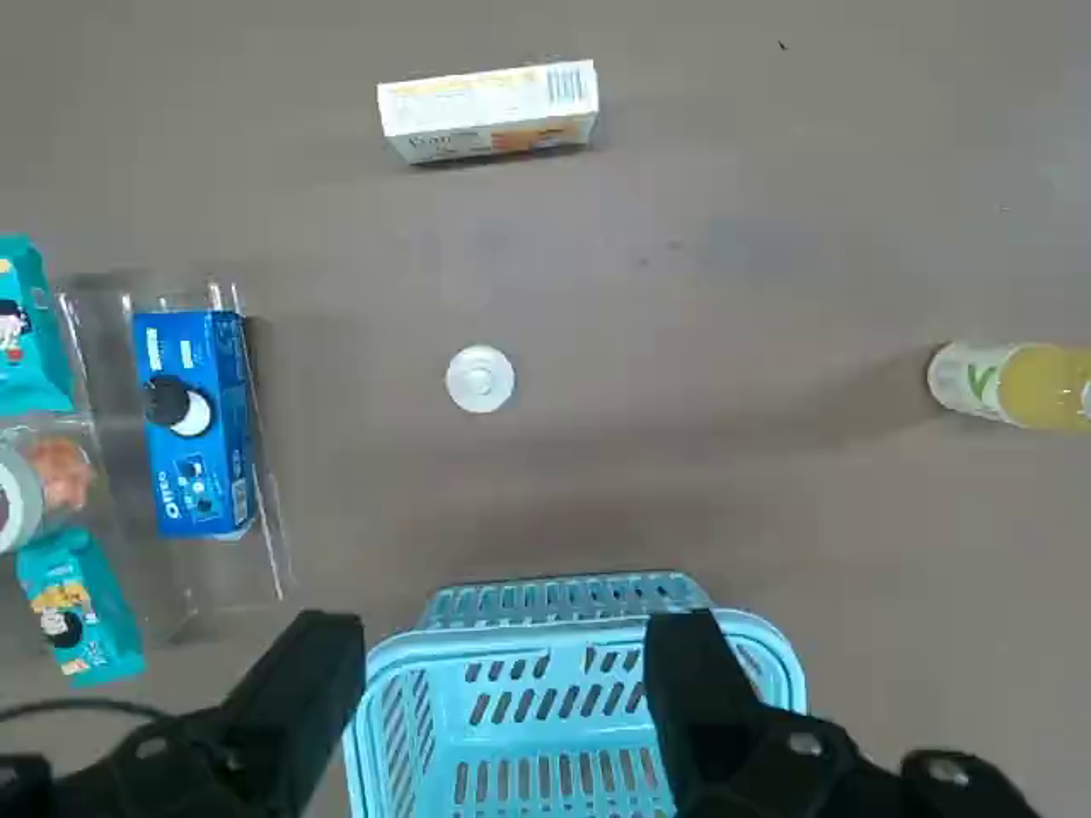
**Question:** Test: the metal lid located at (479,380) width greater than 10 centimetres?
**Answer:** No.

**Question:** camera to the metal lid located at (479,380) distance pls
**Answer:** 58.2 centimetres.

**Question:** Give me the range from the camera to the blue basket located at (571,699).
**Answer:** 63.8 centimetres.

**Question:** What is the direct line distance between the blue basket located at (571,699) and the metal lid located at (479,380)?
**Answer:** 32.3 centimetres.

